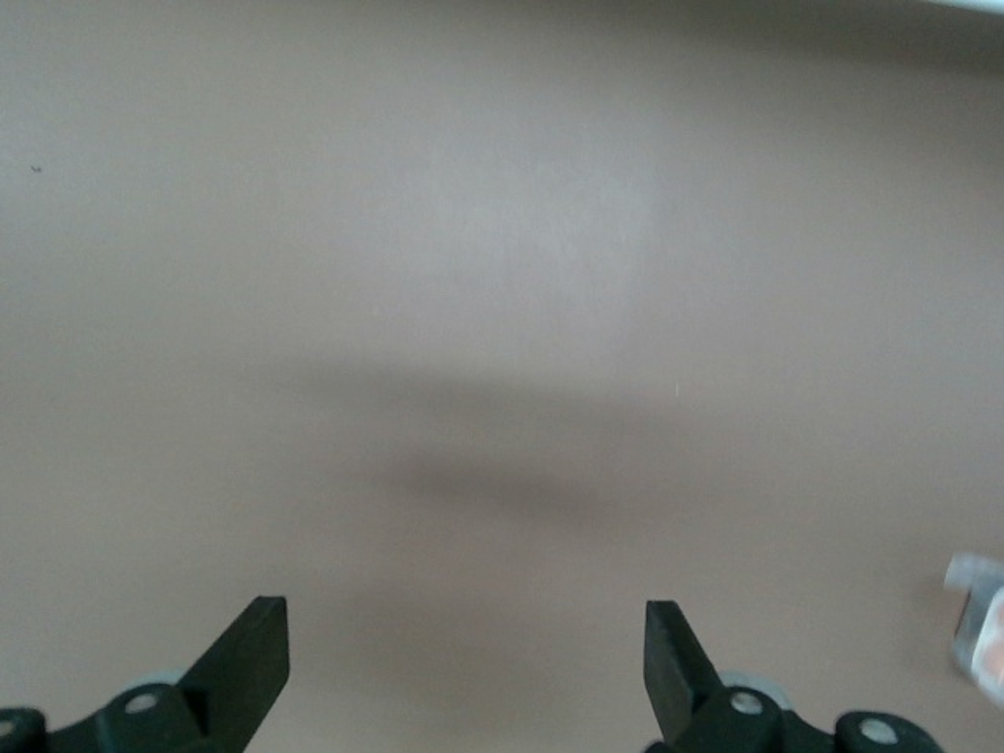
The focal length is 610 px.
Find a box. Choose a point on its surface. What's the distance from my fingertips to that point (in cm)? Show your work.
Where the fingertips would meet: at (468, 613), depth ≈ 16.4 cm
Box: at (978, 617), depth ≈ 55.6 cm
Ahead = object depth - fingertip depth = 55.6 - 16.4 = 39.2 cm
Right of the fingertips ≈ 44.4 cm
Down from the fingertips ≈ 15.3 cm
Distance = √(ahead² + right² + down²) = √(39.2² + 44.4² + 15.3²) = 61.2 cm
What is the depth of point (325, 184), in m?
0.52
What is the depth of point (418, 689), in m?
0.59
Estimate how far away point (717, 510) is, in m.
0.56
